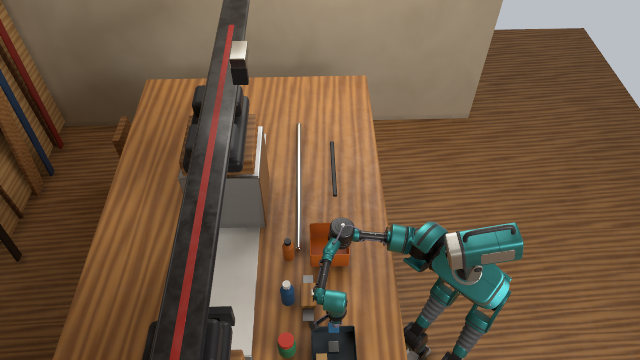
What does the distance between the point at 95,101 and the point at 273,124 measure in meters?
1.77

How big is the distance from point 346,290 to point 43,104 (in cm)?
263.7

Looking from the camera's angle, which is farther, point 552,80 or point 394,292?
point 552,80

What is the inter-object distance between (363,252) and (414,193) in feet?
4.47

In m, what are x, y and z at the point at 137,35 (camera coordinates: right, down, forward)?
(-1.203, -0.952, 3.222)

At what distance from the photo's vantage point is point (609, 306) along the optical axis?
9.148 feet

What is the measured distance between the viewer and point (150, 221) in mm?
2192

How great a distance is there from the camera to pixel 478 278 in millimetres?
1599

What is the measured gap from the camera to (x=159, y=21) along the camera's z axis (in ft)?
10.33

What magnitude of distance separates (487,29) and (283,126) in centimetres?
163.1

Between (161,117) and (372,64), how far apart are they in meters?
1.54

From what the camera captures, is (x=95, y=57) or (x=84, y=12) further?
(x=95, y=57)

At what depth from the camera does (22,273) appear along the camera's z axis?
115.90 inches

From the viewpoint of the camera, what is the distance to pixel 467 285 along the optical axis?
5.443 feet

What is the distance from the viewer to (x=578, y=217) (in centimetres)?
320.4

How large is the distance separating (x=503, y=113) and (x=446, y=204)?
3.615ft

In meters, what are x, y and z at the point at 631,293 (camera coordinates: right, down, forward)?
(1.811, 0.660, 2.842)

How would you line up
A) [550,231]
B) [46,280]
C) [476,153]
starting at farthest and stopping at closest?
[476,153] > [550,231] > [46,280]

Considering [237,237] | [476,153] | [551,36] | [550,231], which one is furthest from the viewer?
[551,36]

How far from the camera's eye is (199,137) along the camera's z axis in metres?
1.71

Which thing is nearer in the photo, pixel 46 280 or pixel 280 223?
pixel 280 223

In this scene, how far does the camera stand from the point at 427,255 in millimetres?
1790

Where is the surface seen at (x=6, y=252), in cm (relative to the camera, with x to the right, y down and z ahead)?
(-195.1, 45.1, 304.2)
